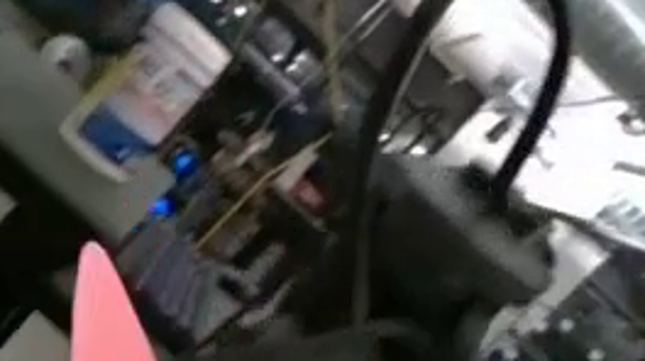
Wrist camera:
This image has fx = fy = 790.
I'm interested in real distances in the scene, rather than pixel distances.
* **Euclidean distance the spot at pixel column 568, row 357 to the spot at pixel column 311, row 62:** 87.5 in.
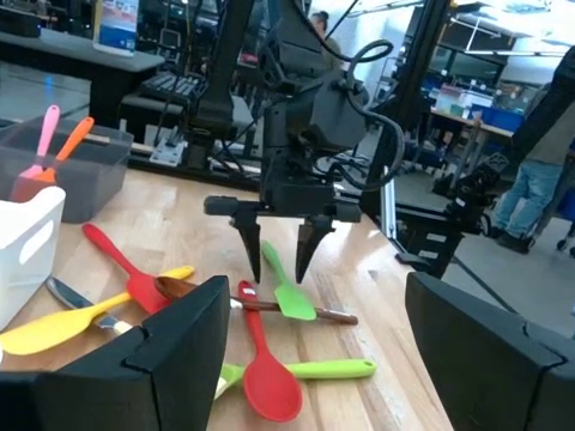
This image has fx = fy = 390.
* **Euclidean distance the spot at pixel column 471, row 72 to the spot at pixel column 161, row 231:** 209.3 in.
